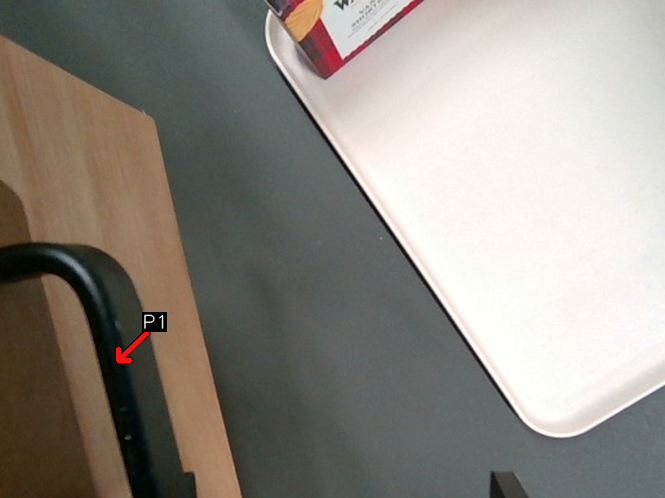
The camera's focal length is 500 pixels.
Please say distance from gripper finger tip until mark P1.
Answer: Approximately 3.0 inches.
